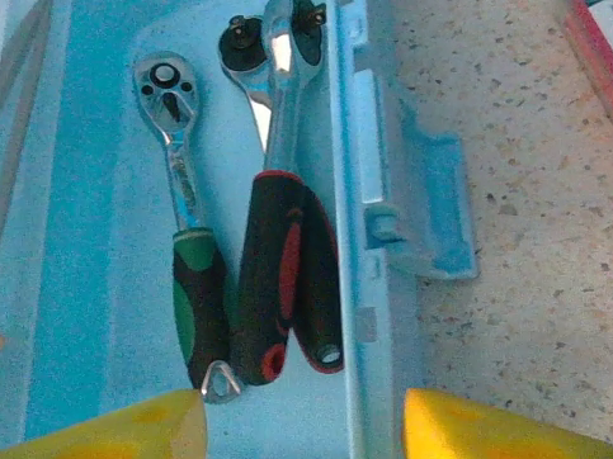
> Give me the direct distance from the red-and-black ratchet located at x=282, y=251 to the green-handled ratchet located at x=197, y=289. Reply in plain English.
Looks like 4.7 cm.
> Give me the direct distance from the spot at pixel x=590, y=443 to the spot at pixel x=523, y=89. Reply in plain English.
Looks like 13.0 cm.
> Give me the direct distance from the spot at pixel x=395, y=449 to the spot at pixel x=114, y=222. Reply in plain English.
Looks like 18.1 cm.
